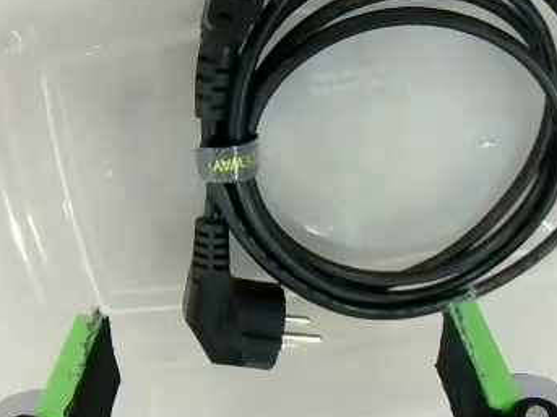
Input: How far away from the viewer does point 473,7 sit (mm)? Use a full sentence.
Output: Point 473,7 has a depth from the camera of 209 mm.
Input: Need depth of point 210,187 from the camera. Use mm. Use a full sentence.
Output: The distance between the lens and point 210,187 is 211 mm.
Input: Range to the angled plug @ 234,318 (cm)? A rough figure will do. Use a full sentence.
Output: The angled plug @ 234,318 has a depth from the camera of 22 cm.
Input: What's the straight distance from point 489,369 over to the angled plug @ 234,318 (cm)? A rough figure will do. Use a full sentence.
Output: As the crow flies, point 489,369 to the angled plug @ 234,318 is 13 cm.
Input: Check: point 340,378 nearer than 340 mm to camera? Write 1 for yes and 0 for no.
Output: 1
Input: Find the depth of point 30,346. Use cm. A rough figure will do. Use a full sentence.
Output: From where the picture was taken, point 30,346 is about 25 cm away.
